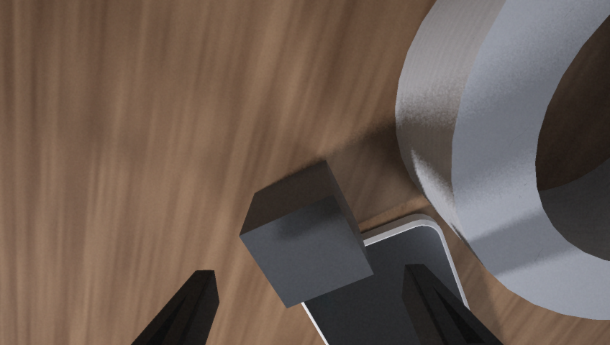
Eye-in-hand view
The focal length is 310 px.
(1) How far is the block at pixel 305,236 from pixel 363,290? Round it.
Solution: about 6 cm
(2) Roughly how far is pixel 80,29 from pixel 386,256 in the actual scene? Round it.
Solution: about 14 cm
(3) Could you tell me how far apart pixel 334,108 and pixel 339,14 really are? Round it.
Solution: about 3 cm
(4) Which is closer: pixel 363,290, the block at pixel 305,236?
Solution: the block at pixel 305,236
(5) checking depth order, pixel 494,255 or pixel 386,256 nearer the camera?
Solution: pixel 494,255
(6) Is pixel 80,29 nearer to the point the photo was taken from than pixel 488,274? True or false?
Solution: true
